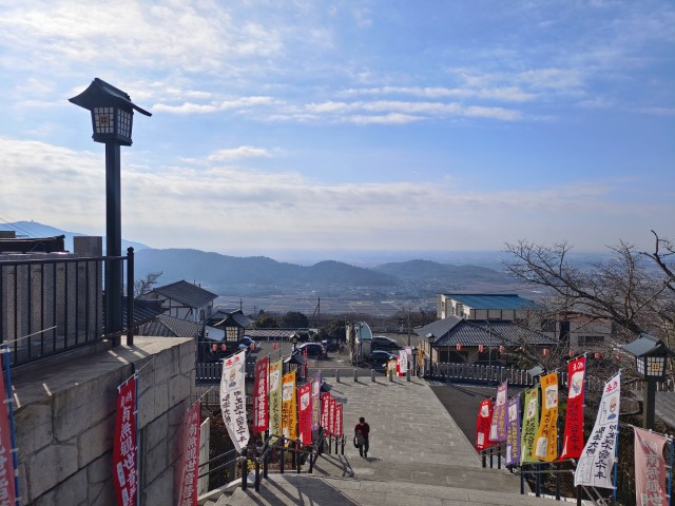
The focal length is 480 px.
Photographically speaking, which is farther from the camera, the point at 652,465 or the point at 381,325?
the point at 381,325

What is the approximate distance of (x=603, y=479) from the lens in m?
7.67

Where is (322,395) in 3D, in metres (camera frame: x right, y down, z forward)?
(-0.45, 4.23, 14.25)

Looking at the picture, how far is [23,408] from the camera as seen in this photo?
10.4 feet

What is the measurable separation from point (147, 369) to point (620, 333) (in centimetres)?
1668

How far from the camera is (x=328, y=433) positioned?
569 inches

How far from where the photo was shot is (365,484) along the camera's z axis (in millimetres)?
8438

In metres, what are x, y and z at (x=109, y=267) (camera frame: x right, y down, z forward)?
(-2.59, 0.16, 5.45)

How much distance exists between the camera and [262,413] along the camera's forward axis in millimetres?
9875

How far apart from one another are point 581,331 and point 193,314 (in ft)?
96.4

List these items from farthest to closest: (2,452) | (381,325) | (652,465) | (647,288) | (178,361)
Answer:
1. (381,325)
2. (647,288)
3. (652,465)
4. (178,361)
5. (2,452)

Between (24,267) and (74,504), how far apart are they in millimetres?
2067

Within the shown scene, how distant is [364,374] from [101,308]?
22.8 m

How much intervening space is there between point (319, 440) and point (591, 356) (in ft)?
46.6

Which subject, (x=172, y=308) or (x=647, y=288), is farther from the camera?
(x=172, y=308)

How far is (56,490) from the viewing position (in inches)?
139

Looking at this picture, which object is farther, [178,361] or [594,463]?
[594,463]

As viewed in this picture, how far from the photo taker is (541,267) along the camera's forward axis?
1382 cm

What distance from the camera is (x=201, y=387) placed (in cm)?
2294

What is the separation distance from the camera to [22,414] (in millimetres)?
3148

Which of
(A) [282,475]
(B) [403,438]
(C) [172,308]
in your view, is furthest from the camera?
(C) [172,308]

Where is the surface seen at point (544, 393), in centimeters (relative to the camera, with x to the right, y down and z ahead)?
(415, 282, 963)

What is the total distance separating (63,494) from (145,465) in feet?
4.28
